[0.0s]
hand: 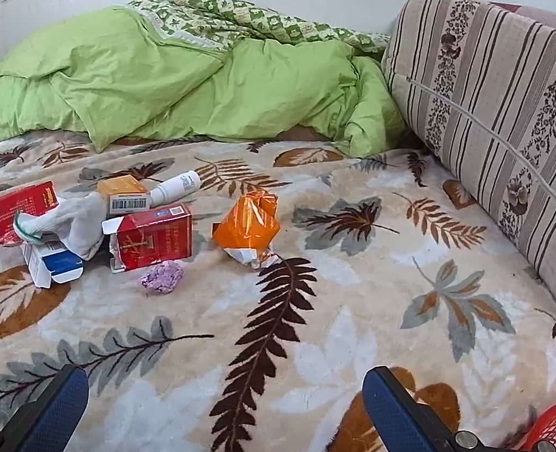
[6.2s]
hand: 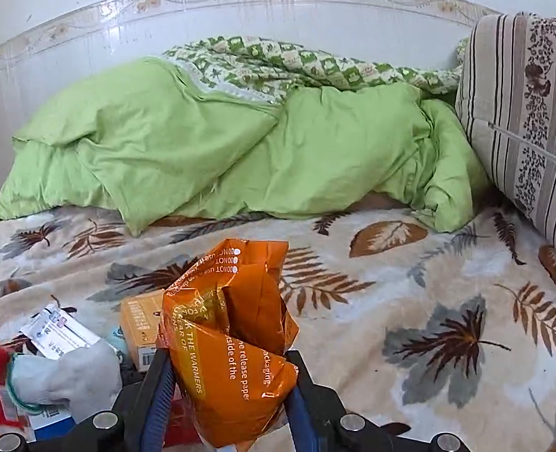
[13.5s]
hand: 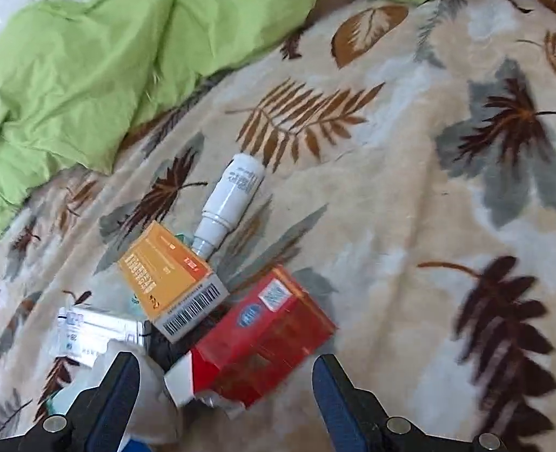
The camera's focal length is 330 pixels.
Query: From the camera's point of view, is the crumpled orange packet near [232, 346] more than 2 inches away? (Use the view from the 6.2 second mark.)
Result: yes
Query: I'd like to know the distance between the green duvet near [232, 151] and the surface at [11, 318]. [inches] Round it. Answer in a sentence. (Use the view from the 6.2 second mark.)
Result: The vector from the green duvet near [232, 151] to the surface at [11, 318] has a length of 17 inches.
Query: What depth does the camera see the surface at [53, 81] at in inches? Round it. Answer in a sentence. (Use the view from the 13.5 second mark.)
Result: The distance from the camera to the surface at [53, 81] is 15 inches.
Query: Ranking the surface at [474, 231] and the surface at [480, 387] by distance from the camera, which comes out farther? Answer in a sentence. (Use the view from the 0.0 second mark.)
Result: Given the surface at [474, 231] and the surface at [480, 387], the farther one from the lens is the surface at [474, 231].
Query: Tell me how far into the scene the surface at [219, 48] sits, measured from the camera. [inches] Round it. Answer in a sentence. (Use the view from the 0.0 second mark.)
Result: Judging by eye, the surface at [219, 48] is 27 inches from the camera.
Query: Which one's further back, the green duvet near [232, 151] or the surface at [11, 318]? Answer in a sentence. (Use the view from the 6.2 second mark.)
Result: Between the surface at [11, 318] and the green duvet near [232, 151], the one that lies farther from the camera is the green duvet near [232, 151].
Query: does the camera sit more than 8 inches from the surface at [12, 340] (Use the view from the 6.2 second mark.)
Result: yes
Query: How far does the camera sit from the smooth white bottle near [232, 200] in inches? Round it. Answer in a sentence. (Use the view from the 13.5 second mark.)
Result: The camera is separated from the smooth white bottle near [232, 200] by 10 inches.
